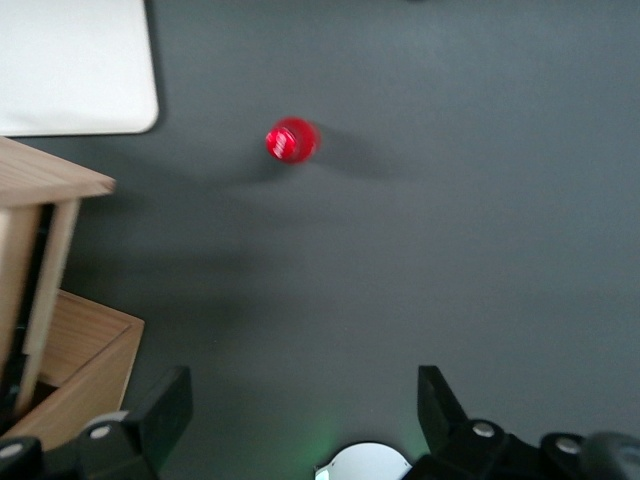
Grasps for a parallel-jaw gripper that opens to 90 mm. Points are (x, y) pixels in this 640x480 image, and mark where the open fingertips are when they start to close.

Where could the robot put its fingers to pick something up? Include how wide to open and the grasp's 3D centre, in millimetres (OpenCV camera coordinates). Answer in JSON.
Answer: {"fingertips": [[288, 115], [297, 172]], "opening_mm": 60, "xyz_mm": [-33, -103, 410]}

